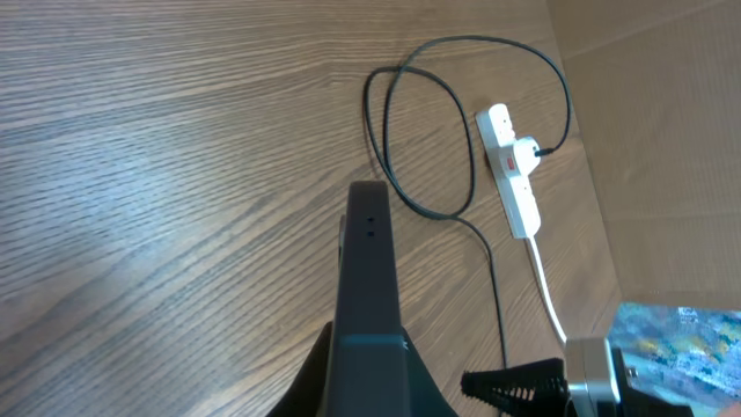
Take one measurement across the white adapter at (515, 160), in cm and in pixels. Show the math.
Physical size ≈ 20.4 cm
Endpoints: (498, 105), (537, 230)
Apparent size = √((537 - 498)² + (230 - 105)²) = 131 px
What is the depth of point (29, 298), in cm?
21.7
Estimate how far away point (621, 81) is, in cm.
74.9
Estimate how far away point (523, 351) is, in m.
0.58
